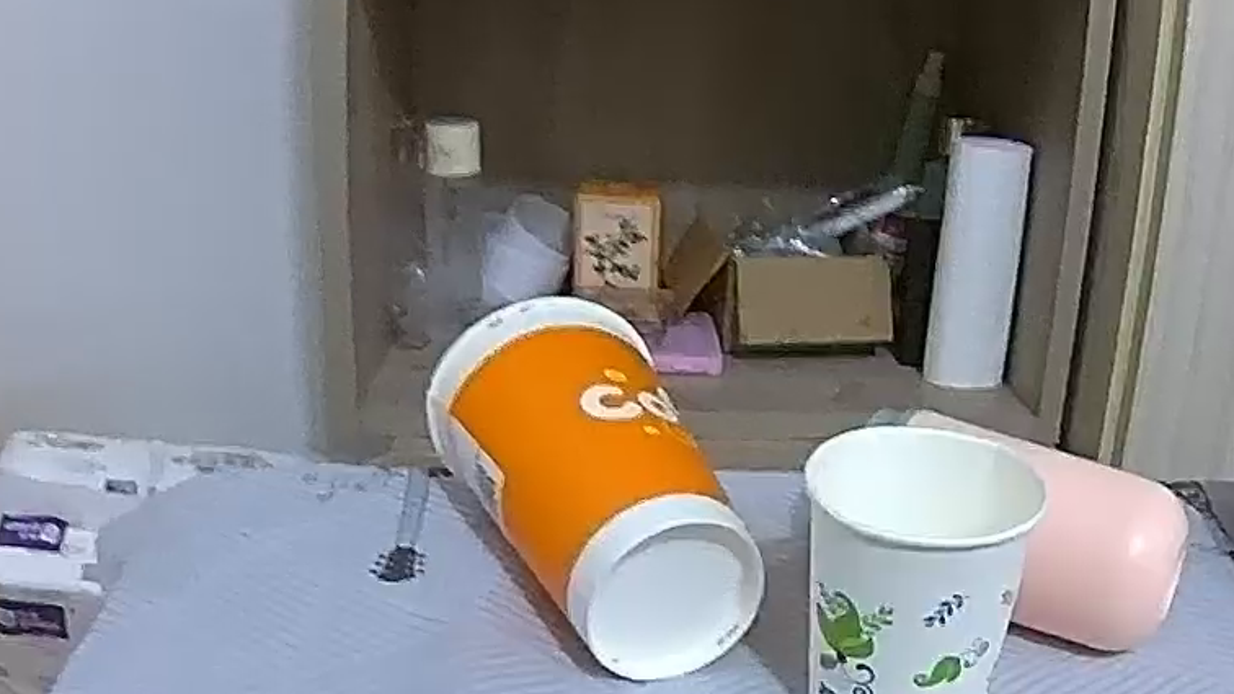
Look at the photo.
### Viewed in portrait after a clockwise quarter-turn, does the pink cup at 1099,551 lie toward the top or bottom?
bottom

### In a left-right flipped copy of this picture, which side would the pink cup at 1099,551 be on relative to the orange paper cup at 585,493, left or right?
left

